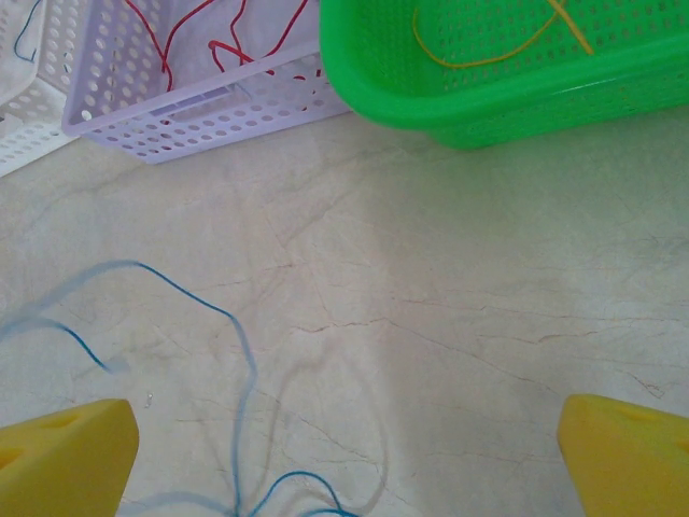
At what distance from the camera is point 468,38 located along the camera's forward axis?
29.3 centimetres

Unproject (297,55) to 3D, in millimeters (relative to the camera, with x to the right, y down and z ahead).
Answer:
(-25, -122, 250)

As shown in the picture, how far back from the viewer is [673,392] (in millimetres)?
203

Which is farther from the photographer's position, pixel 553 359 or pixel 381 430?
pixel 381 430

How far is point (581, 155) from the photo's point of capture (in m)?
0.247

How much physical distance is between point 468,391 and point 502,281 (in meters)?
0.066

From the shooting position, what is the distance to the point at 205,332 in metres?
0.326

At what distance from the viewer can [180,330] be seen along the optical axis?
1.106 ft

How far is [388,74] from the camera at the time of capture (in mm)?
251

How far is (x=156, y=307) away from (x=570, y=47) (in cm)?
35.6

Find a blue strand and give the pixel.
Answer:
(194,297)

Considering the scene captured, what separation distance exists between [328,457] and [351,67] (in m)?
0.226

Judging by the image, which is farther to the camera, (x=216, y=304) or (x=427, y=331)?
(x=216, y=304)

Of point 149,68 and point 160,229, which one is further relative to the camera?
point 149,68

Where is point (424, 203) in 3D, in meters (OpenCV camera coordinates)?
(0.056, -0.038, 0.280)

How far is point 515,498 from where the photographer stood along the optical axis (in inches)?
8.56

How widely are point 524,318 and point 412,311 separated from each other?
2.54 inches

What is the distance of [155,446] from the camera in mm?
318
